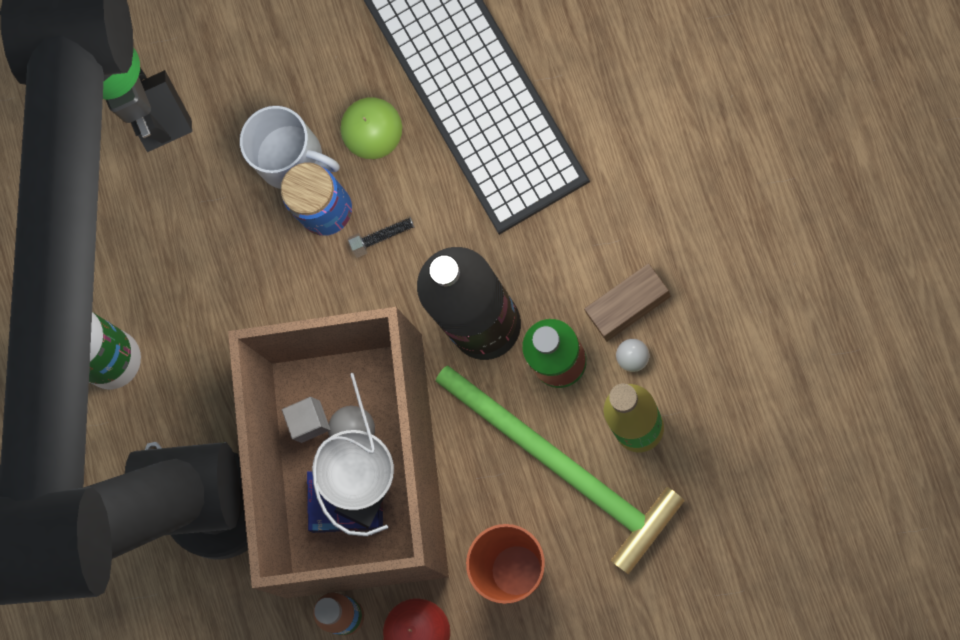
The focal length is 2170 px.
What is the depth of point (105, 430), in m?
2.709
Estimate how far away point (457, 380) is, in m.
2.629
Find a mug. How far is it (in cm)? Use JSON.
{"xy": [280, 144], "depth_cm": 274.3}
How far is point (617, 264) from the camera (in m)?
2.653
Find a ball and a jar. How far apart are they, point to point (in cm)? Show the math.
Ball: pixel (632, 355), depth ≈ 258.8 cm
Jar: pixel (316, 199), depth ≈ 260.7 cm
Difference in the image plane ≈ 42.1 cm
Depth difference = 260.7 − 258.8 = 1.9 cm
Distance = √(difference in the image plane² + depth difference²) = √(42.1² + 1.9²) = 42.1 cm
